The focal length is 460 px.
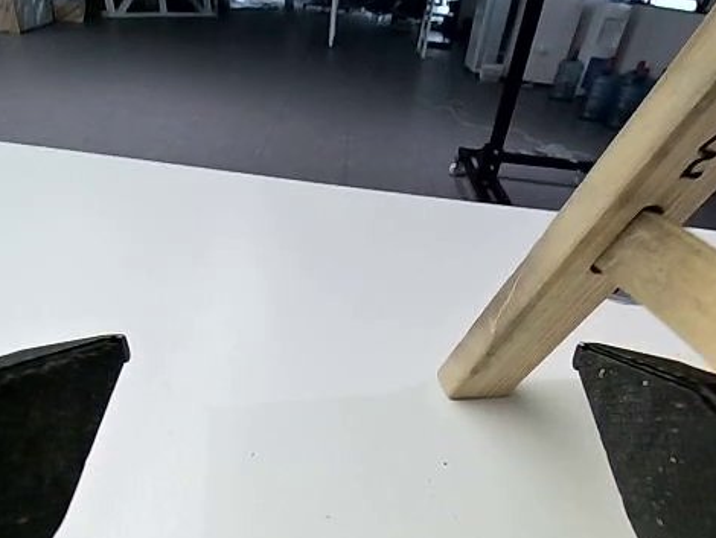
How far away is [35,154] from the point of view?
432 millimetres

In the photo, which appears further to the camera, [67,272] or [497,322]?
[67,272]

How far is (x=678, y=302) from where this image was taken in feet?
0.52

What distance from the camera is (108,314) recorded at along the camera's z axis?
263 millimetres

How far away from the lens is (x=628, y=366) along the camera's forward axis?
0.08 metres

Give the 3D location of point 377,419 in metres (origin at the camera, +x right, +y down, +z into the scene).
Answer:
(0.009, 0.073, 0.217)

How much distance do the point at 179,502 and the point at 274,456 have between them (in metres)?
0.04

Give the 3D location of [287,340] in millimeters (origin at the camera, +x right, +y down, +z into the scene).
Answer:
(-40, 41, 260)

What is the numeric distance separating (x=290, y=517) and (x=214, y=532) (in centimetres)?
2.8

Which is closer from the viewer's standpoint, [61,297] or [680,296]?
[680,296]

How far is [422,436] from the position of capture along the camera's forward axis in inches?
8.32

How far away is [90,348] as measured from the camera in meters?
0.09

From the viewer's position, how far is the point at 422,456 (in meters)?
0.20

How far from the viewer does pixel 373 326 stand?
10.97 inches

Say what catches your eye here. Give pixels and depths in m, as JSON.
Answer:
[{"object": "crossbar", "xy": [590, 206], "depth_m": 0.170}]

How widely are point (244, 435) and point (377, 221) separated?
244mm

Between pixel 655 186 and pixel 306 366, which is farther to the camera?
pixel 306 366

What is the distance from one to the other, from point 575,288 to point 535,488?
0.09 metres
